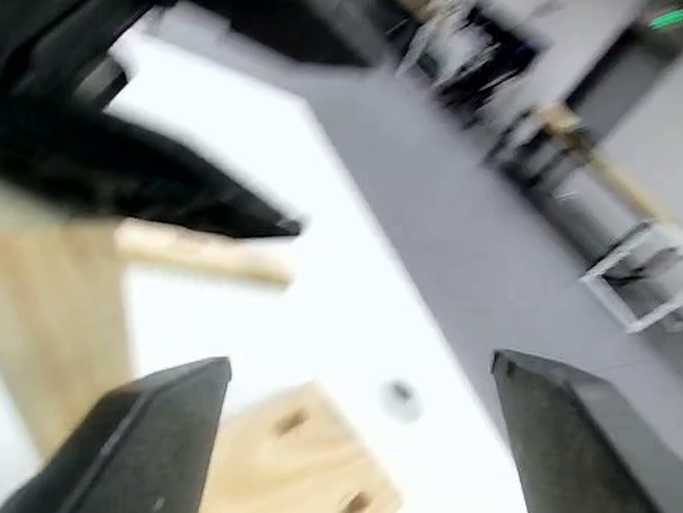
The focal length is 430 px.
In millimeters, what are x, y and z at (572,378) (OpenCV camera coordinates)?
(39, 20, 68)

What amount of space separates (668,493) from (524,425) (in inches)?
1.30

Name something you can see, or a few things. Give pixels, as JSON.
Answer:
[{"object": "leg", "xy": [26, 313]}, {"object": "board", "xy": [281, 495]}]

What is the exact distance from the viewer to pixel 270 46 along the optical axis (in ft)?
0.47

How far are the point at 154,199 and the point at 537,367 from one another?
0.11m

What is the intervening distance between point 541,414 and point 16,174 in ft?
0.48

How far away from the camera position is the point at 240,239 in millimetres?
133

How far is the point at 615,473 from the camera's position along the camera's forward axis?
0.166ft

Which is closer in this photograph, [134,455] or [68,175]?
[134,455]

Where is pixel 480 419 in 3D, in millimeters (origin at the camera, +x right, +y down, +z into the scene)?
(157, 184, 456)

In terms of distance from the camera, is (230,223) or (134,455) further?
(230,223)

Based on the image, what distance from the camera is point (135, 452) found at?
0.211 ft

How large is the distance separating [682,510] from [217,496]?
27.9 cm

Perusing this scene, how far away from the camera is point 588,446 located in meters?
0.06

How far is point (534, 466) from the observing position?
72 mm

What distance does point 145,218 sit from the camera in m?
0.13

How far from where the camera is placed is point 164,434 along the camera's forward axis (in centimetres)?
7.2
